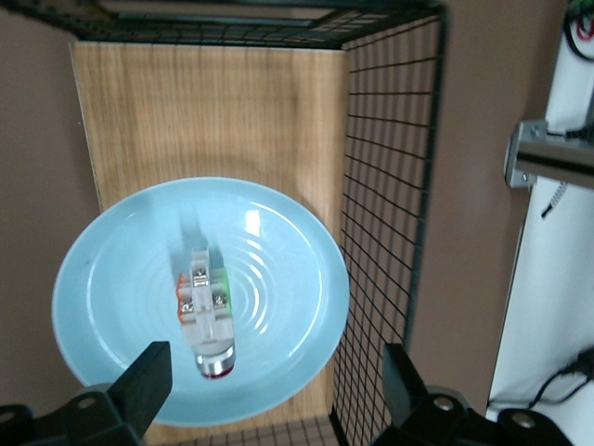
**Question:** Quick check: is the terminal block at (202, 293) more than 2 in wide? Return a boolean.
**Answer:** false

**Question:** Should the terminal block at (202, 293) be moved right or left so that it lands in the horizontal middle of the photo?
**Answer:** right

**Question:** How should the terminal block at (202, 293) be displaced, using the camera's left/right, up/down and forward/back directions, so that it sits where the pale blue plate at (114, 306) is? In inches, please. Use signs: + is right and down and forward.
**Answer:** (-2.5, +0.5, +0.8)

